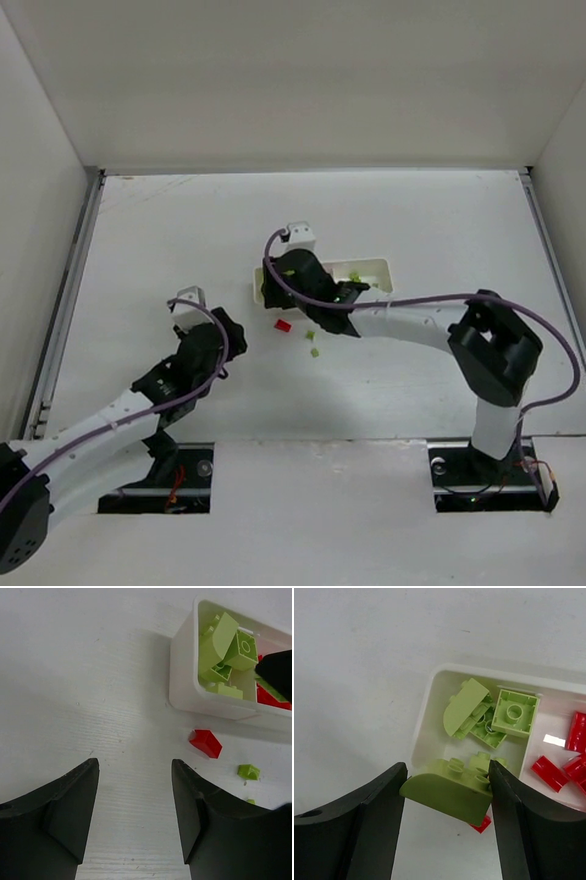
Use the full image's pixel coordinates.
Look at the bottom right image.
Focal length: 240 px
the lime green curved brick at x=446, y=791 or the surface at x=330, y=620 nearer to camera lime green curved brick at x=446, y=791
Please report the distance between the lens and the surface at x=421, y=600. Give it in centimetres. 28.6
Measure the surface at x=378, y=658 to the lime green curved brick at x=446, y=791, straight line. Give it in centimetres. 22.1
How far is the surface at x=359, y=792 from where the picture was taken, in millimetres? 99
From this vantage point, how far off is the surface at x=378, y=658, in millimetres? 296
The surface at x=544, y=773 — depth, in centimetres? 20.2
